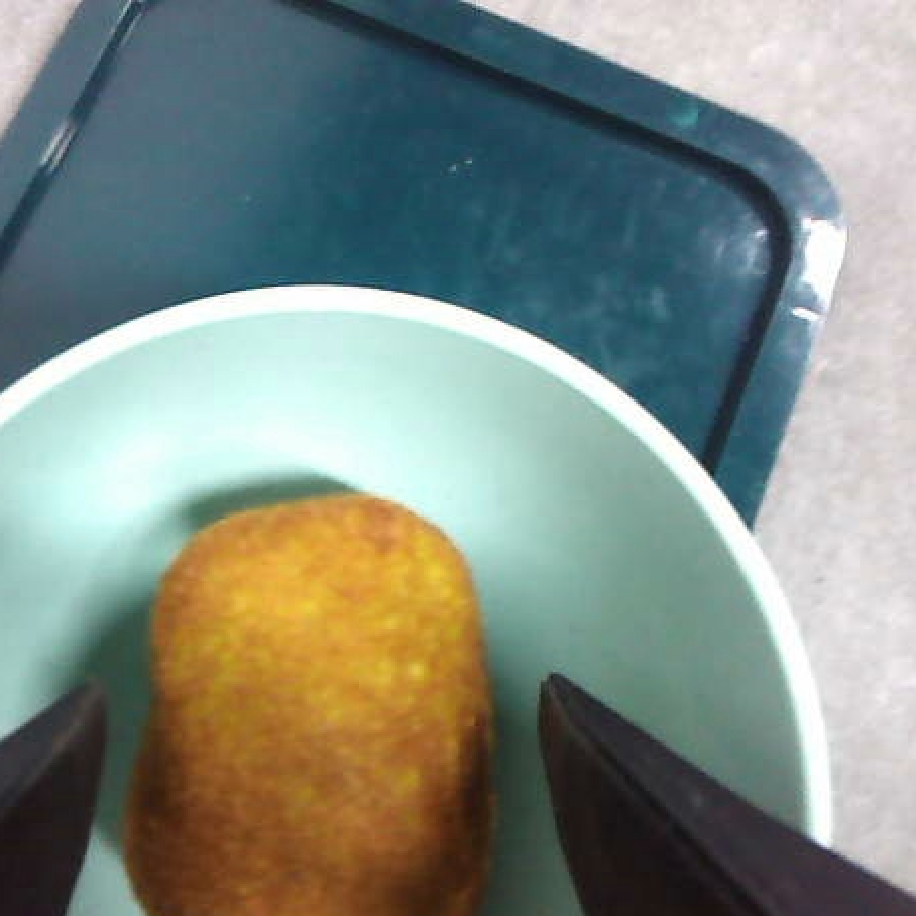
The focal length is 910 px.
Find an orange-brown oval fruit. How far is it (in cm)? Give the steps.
Location: (317, 729)
Endpoints: (142, 730), (493, 730)
Span in pixels = 493 − 142 = 351 px
Real span ≈ 5.0 cm
Depth = focal length × real span ÷ span in pixels = 910 × 5.0 ÷ 351 = 13.0 cm
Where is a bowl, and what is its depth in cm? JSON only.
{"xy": [636, 565], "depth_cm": 12.9}
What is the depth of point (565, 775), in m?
0.111
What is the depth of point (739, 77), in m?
0.201
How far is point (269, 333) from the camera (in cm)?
13.2
